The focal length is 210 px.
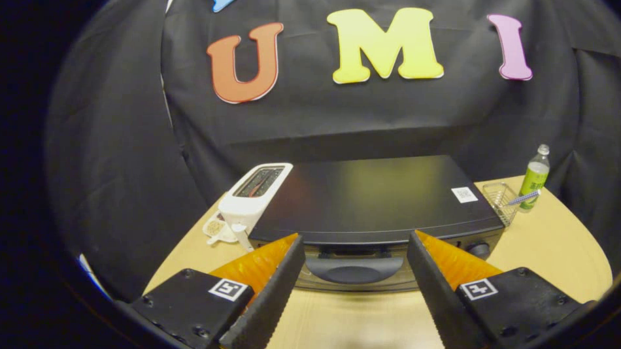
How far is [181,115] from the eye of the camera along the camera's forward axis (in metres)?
0.76

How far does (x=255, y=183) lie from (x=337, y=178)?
205 millimetres

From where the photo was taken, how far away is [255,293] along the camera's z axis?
0.269 ft

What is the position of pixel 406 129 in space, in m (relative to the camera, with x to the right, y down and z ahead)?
(0.293, -0.159, 0.585)

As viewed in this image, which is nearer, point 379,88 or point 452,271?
point 452,271

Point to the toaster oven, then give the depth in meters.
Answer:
[372, 204], 0.270 meters

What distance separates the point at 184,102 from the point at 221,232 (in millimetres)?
625

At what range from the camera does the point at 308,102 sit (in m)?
0.63

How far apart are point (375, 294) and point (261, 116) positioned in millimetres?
664

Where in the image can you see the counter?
[352,328]

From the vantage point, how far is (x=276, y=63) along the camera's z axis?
59.8 centimetres

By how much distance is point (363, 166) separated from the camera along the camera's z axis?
37.7 centimetres

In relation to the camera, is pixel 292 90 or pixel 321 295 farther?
pixel 292 90

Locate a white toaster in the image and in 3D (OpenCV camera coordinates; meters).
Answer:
(254, 197), at (-0.113, 0.052, 0.409)

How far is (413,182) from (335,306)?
11.52 inches

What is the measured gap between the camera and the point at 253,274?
99mm

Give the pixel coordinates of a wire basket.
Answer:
(500, 201)

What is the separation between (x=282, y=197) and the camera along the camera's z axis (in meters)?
0.33

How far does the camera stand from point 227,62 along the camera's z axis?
2.065 ft

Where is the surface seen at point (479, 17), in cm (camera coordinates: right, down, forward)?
(53.0, -61.4, 32.0)

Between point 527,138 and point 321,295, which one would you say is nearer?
point 321,295
